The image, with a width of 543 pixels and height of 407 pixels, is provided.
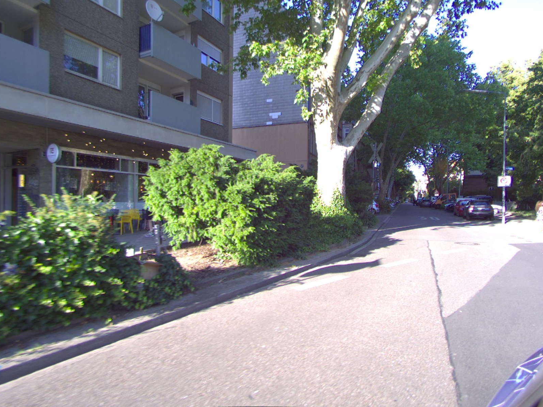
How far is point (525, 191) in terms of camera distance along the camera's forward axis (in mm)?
29878

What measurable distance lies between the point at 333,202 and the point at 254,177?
5600 millimetres

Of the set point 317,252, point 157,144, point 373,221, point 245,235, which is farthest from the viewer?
point 373,221

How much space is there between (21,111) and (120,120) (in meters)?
3.09

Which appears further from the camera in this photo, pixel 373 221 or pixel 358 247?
pixel 373 221

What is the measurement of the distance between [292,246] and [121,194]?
8.66 metres

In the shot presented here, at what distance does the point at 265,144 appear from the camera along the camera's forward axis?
3317 centimetres

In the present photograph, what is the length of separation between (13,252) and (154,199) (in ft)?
12.4

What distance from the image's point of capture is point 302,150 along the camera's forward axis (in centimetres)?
3184

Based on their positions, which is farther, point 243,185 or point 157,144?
point 157,144

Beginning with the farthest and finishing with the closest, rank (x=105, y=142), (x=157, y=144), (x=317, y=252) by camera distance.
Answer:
(x=157, y=144) > (x=105, y=142) > (x=317, y=252)

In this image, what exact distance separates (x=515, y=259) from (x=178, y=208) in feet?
26.6

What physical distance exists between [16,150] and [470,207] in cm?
2762

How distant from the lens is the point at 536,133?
75.6 feet

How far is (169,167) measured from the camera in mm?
6965

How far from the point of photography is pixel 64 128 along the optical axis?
1067 cm

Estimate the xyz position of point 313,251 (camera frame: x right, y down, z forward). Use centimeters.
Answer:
(108, 120, 877)

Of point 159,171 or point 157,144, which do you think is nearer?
point 159,171

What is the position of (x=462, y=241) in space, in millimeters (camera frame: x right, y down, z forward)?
(6388, 1241, 11589)

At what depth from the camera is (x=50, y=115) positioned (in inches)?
362

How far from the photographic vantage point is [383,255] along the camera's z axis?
29.8 feet

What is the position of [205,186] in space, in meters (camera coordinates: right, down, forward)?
(-1.22, -0.30, 6.18)

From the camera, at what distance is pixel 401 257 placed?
28.5 ft
